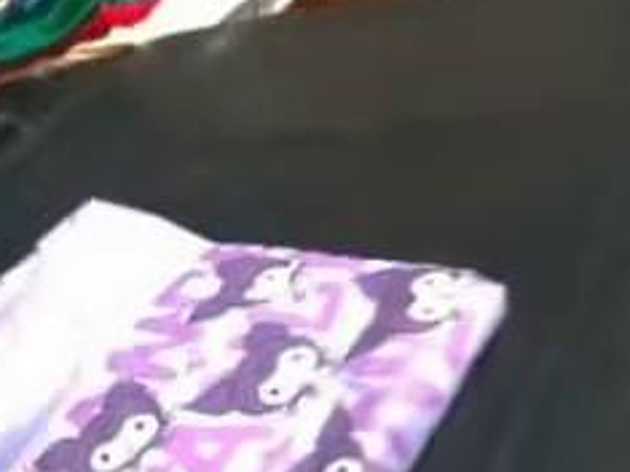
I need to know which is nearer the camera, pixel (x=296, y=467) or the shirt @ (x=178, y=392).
pixel (x=296, y=467)

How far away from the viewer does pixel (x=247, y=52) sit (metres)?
0.708 m

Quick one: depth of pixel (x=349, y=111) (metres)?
0.541 m

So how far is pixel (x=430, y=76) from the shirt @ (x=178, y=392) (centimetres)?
28.8 cm

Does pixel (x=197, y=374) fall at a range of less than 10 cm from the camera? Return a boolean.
false

